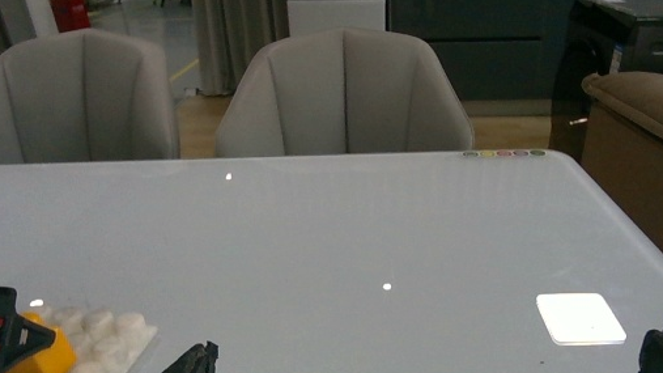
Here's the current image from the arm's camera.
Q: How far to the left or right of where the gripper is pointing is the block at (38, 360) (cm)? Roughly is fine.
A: left by 25
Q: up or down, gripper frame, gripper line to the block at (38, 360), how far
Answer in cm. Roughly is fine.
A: down by 21
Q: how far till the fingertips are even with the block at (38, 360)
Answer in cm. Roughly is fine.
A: 21
